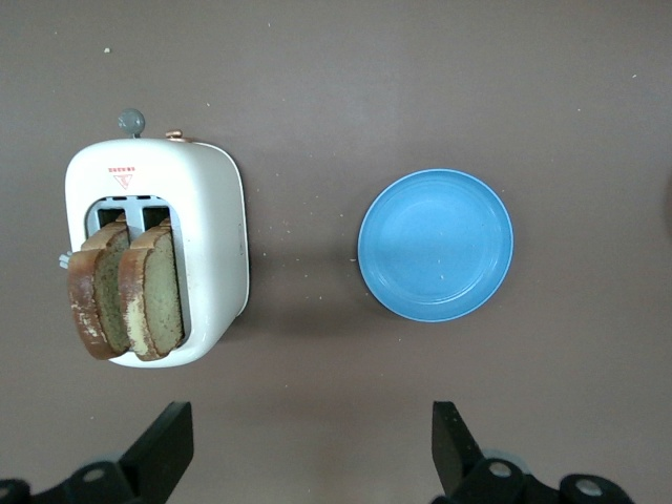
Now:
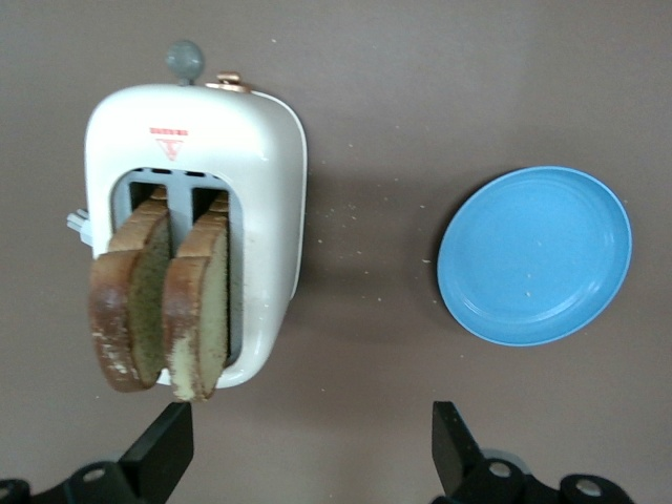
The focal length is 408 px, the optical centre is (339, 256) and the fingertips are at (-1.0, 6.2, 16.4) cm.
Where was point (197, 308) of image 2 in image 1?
[142, 279]
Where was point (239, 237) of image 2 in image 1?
[180, 240]
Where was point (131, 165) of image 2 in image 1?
[97, 196]
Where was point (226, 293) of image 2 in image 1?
[175, 284]
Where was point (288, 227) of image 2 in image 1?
[222, 233]
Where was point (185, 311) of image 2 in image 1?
[133, 281]
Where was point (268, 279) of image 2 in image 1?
[206, 270]
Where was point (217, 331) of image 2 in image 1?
[168, 310]
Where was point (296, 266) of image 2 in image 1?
[244, 274]
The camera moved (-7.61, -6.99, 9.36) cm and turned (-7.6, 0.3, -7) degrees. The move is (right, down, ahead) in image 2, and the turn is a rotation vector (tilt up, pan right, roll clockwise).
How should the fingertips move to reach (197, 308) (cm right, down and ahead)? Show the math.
Same point in image 1: (142, 279)
Lens distortion: small
Corrected for the turn = (142, 279) rotated by (7.6, -0.3, 7) degrees = (140, 200)
Disparity in y = 200 - 308 = -108 px
Pixels from centre = 200 - 256 = -56 px
Depth = (focal length * move down - pixels from centre * move ahead) / disparity = (408 * (-6.99) - (-56) * 9.36) / (-108) = (-2851.92 - (-524.16)) / (-108) = -2327.76 / (-108) = 21.6 cm
Right of the camera = (x - centre x) * depth / focal length = (197 - 339) * 21.6 / 408 = -7.5 cm
Down from the camera = (y - centre y) * depth / focal length = (308 - 256) * 21.6 / 408 = 2.8 cm
From the fingertips = (right, down, depth) - fingertips = (-7.5, 2.8, 21.6) - (-1.0, 6.2, 16.4) = (-6.5, -3.4, 5.2) cm
If I closed now, would that point be between the fingertips? no
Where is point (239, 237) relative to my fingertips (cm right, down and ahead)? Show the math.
Same point in image 1: (180, 240)
Lens distortion: small
Corrected for the turn = (180, 240) rotated by (7.6, -0.3, 7) degrees = (181, 165)
Disparity in y = 165 - 237 = -72 px
Pixels from centre = 165 - 256 = -91 px
Depth = (focal length * move down - pixels from centre * move ahead) / disparity = (408 * (-6.99) - (-91) * 9.36) / (-72) = (-2851.92 - (-851.76)) / (-72) = -2000.16 / (-72) = 27.8 cm
Right of the camera = (x - centre x) * depth / focal length = (239 - 339) * 27.8 / 408 = -6.8 cm
Down from the camera = (y - centre y) * depth / focal length = (237 - 256) * 27.8 / 408 = -1.3 cm
From the fingertips = (right, down, depth) - fingertips = (-6.8, -1.3, 27.8) - (-1.0, 6.2, 16.4) = (-5.8, -7.5, 11.4) cm
If I closed now, would that point be between the fingertips? no
